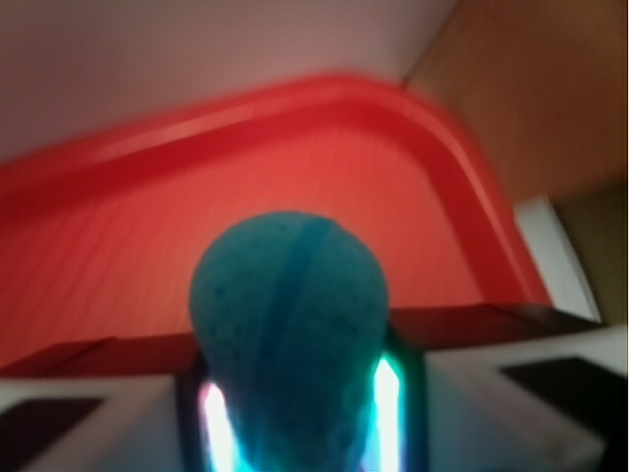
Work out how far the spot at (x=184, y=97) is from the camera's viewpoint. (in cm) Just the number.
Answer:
10.9
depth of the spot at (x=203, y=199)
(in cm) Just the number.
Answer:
12.3
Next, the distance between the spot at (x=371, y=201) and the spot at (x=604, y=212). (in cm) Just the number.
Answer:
10.1
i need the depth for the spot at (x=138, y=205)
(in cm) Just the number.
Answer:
11.9
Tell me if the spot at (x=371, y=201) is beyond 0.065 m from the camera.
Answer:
yep
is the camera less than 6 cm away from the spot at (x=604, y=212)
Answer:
nope
